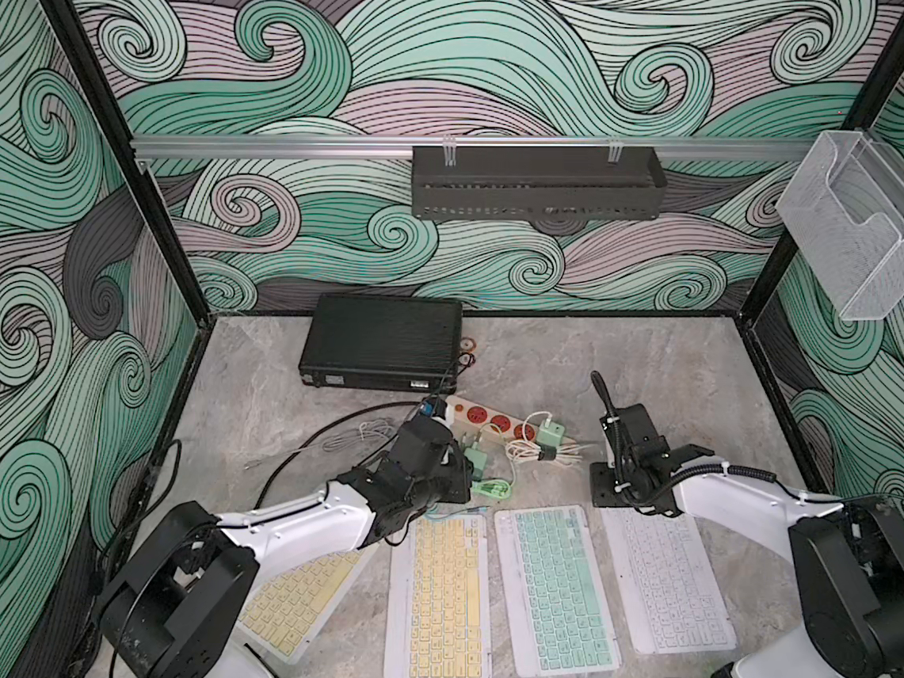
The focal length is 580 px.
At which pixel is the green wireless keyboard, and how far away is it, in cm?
(562, 618), 83.2 cm
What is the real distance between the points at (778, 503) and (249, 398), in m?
0.89
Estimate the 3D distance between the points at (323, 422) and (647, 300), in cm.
73.7
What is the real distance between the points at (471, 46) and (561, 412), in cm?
63.2
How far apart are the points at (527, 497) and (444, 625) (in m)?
0.25
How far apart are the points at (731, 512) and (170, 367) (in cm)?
103.2
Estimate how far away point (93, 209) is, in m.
0.91
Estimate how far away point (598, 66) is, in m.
0.89
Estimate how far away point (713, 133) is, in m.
0.97
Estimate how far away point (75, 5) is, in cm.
82.3
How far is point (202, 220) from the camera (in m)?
1.11
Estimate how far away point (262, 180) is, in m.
1.04
